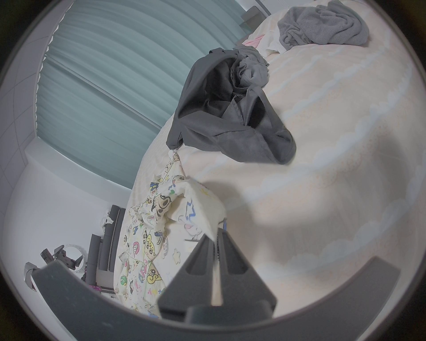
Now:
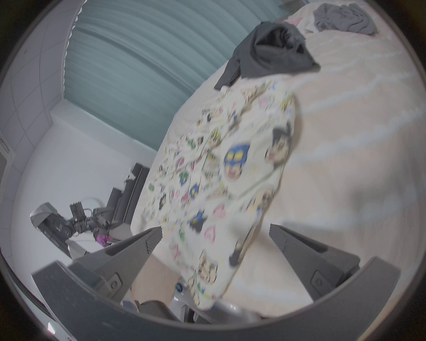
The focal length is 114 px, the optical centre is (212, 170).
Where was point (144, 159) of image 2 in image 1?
[120, 200]
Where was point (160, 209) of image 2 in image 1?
[130, 291]
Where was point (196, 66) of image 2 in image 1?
[159, 102]
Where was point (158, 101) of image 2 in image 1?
[126, 140]
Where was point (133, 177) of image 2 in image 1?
[111, 221]
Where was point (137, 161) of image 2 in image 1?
[114, 203]
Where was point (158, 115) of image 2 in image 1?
[128, 154]
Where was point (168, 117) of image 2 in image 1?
[138, 155]
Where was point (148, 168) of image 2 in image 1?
[125, 209]
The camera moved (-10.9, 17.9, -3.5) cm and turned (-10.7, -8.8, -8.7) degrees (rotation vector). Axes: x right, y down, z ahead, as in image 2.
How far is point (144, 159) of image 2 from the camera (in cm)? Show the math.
Match in image 1: (120, 200)
Lens distortion: too large to triangulate
Estimated depth ≈ 225.1 cm
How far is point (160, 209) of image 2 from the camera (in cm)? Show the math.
Match in image 1: (130, 291)
Lens distortion: too large to triangulate
Estimated depth ≈ 35.2 cm
